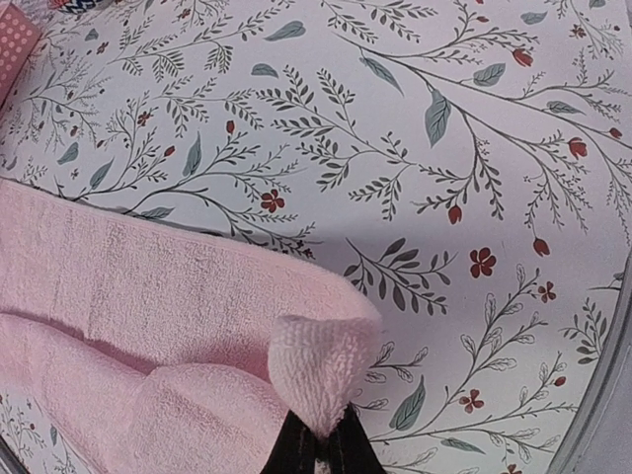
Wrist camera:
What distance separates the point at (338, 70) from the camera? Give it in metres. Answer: About 0.207 m.
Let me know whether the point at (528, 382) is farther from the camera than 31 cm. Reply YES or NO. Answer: NO.
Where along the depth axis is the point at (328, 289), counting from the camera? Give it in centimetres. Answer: About 18.3 cm.
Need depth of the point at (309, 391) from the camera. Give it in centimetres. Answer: About 8.3 cm.
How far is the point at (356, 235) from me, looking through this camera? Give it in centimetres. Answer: About 18.8 cm.
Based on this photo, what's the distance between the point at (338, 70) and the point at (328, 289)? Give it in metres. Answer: About 0.142 m.
